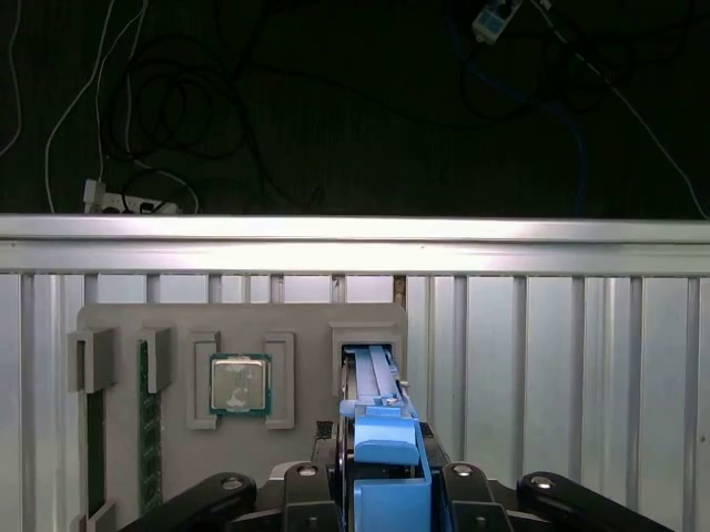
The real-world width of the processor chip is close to 1.4 inches.
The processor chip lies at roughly 10.3 inches from the camera.
